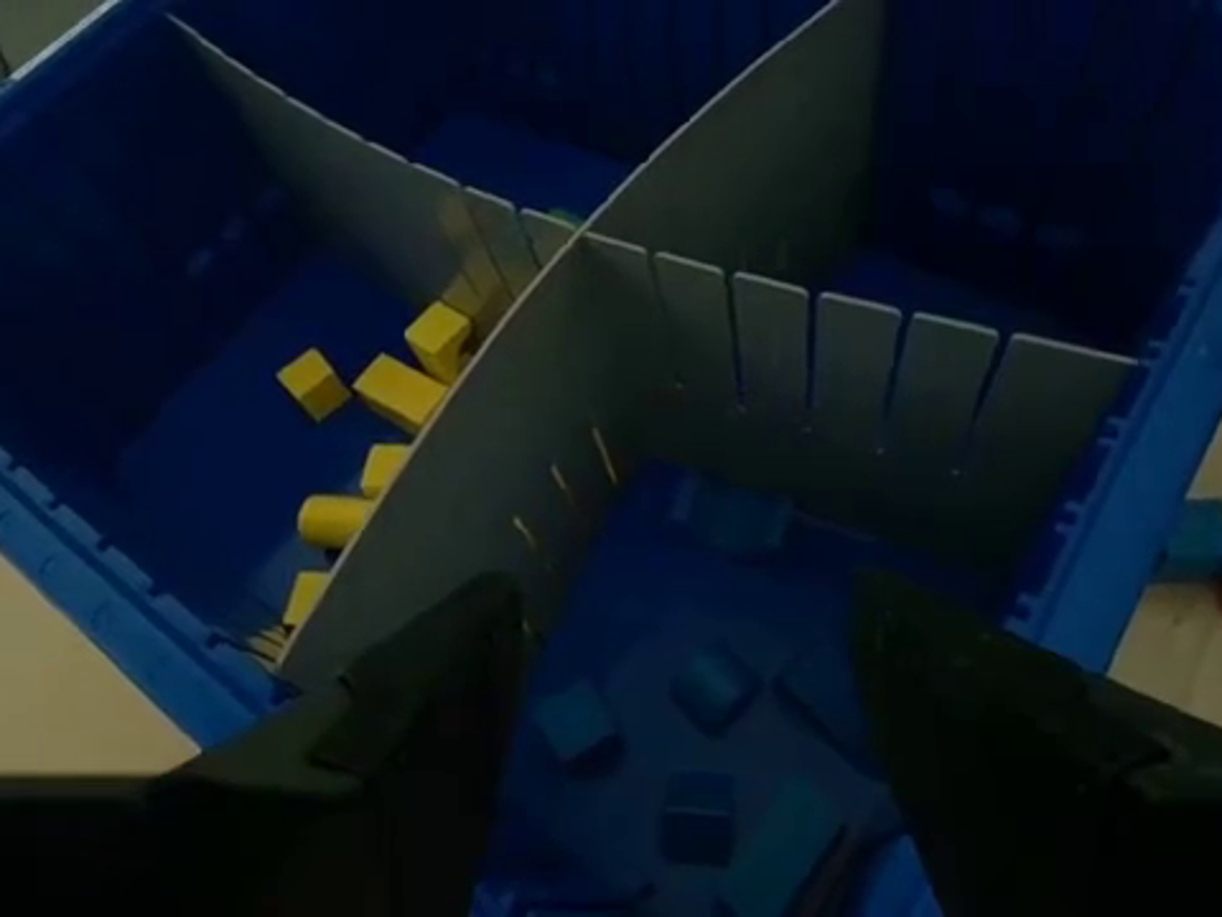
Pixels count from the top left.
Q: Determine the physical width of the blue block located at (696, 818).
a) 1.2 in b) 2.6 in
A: a) 1.2 in
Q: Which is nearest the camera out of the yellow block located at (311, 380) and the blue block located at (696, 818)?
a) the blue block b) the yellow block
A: a) the blue block
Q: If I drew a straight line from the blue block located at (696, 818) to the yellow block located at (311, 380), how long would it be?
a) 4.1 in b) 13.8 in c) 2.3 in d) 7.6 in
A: b) 13.8 in
